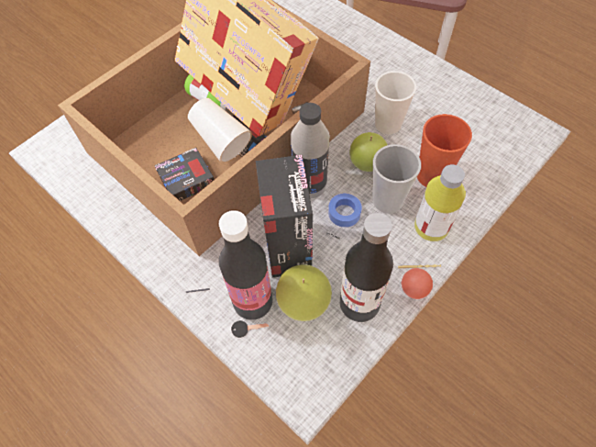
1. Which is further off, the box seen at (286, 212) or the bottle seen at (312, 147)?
The bottle.
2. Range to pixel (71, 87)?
2.002 m.
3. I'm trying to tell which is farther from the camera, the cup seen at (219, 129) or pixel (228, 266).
The cup seen at (219, 129).
